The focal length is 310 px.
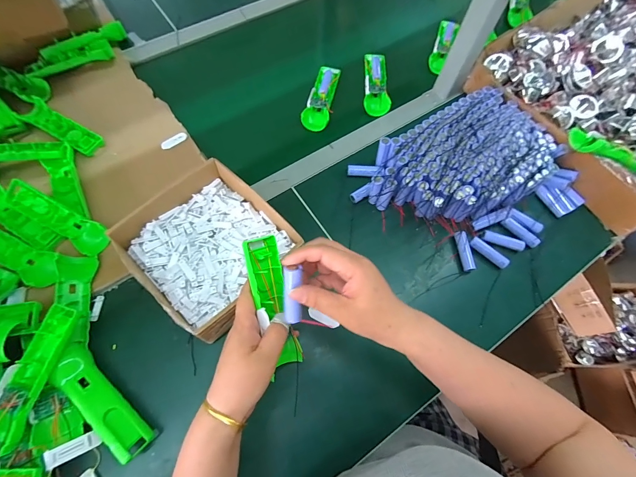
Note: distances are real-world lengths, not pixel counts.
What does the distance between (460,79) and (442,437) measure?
64.2 centimetres

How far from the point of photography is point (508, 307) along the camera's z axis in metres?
0.49

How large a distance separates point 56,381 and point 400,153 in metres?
0.58

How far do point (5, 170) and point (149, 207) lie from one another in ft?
0.98

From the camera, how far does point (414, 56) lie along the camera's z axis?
0.75 meters

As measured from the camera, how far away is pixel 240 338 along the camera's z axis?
12.53 inches

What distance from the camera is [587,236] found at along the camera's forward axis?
0.55m

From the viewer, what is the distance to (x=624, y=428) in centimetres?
101.3

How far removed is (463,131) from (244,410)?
1.749 ft

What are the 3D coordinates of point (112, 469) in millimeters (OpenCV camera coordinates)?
(-256, 287, 385)

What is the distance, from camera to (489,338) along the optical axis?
0.46m

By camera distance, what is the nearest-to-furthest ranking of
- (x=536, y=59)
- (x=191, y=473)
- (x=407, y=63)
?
1. (x=191, y=473)
2. (x=536, y=59)
3. (x=407, y=63)

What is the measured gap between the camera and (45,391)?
1.296ft

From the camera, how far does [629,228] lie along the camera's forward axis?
20.56 inches

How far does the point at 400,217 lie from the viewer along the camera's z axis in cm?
53.9

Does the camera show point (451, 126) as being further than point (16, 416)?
Yes

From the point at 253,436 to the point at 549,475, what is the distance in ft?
1.11

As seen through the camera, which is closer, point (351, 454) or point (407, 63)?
point (351, 454)

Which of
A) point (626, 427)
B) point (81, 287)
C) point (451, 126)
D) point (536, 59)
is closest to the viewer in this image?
point (81, 287)

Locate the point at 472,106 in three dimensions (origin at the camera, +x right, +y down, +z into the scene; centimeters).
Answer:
(28.0, -23.9, 56.3)

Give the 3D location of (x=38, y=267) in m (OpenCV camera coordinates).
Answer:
(-0.430, 0.045, 0.476)

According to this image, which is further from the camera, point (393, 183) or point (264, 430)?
point (393, 183)

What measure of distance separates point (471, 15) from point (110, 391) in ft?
2.58
